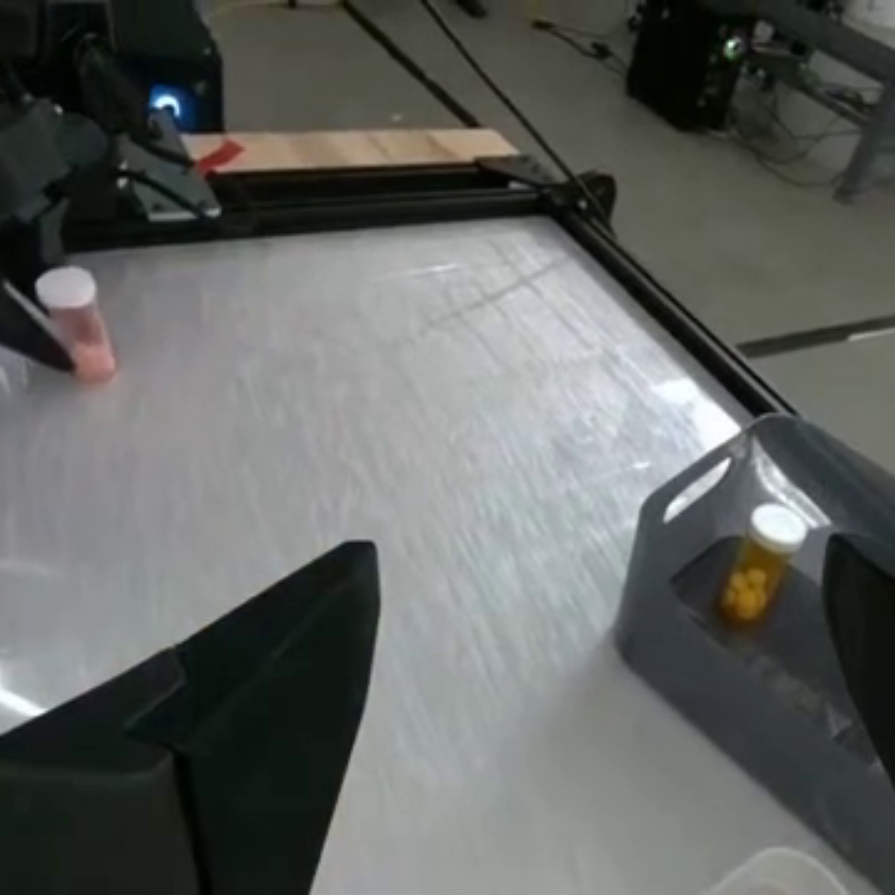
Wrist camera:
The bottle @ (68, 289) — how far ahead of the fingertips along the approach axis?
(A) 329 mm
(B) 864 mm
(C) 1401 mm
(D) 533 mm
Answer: A
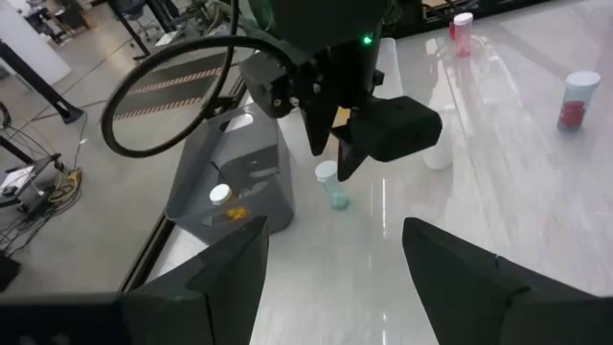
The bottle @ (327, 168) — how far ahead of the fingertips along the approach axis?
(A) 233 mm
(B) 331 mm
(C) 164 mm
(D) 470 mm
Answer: A
